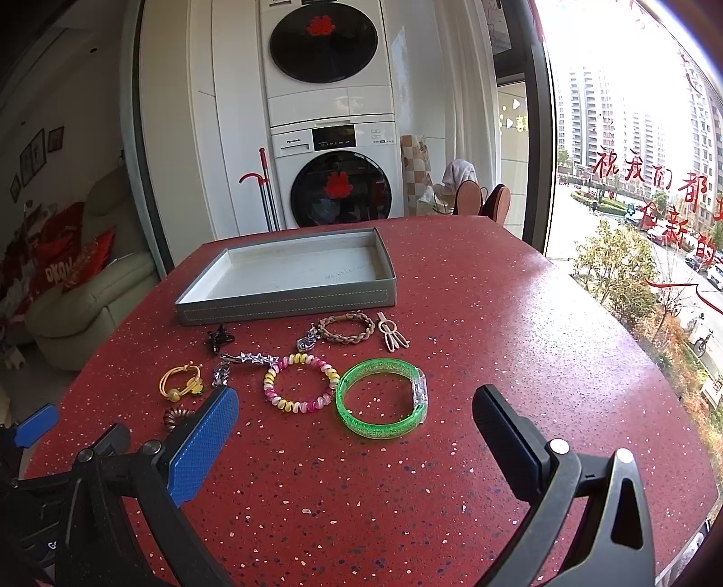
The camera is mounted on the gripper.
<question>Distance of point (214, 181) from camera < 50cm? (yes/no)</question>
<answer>no</answer>
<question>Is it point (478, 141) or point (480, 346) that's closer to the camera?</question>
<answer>point (480, 346)</answer>
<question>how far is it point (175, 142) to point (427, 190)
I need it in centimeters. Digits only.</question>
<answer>109.2</answer>
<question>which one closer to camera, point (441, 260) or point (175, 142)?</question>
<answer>point (441, 260)</answer>
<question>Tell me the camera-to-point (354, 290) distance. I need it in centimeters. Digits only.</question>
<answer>31.8</answer>
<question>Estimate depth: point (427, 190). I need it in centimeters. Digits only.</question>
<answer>108.4</answer>
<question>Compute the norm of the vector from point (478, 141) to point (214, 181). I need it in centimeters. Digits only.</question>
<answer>119.2</answer>
